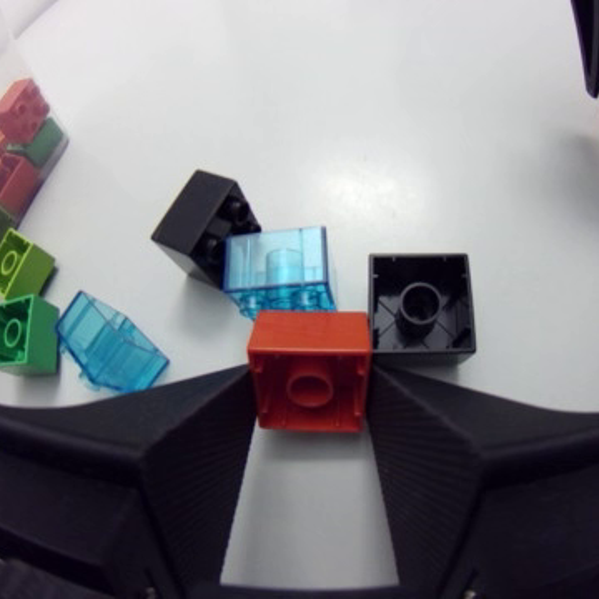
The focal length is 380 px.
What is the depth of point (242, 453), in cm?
8.5
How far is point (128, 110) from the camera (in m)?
0.210
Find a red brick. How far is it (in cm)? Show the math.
Position in the image: (311, 366)
Opposite edges: (250, 370), (368, 372)
Size in pixels = sqrt((368 - 250)^2 + (372 - 370)^2) = 118 px
Physical size ≈ 3.1 cm
Depth = focal length * physical size / size in pixels = 380 * 3.1 / 118 = 10.0 cm
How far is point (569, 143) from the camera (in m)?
0.148
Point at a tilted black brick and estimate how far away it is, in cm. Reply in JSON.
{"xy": [207, 225], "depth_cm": 12.1}
